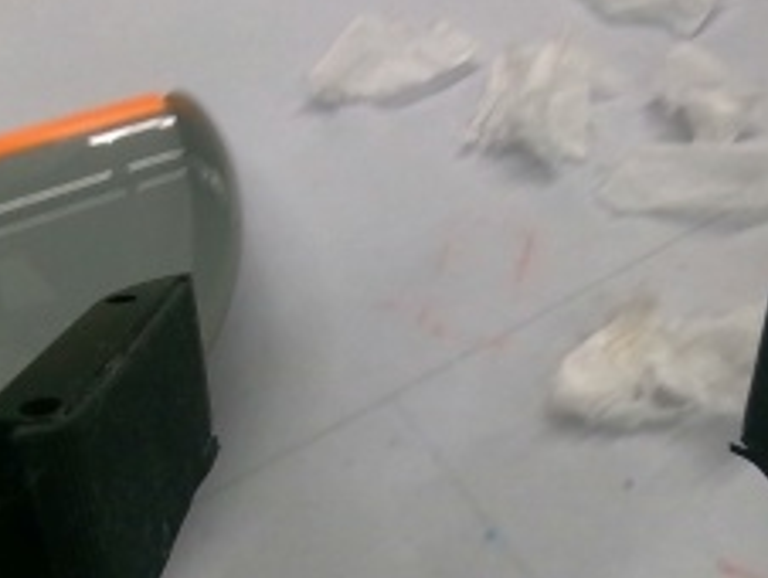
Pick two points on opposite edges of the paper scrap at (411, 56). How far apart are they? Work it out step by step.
True size: about 5.7 cm
Opposite edges: (316, 61), (479, 53)
Size in the image = sqrt((479 - 316)^2 + (61 - 53)^2) = 163 px
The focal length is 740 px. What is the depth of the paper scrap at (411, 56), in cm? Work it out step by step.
Distance = focal length * true size / size in the image = 740 * 5.7 / 163 = 25.9 cm
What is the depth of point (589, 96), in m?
0.25
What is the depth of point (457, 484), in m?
0.17
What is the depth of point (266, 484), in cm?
17.0
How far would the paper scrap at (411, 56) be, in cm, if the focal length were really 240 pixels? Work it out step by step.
Distance = focal length * true size / size in the image = 240 * 5.7 / 163 = 8.4 cm
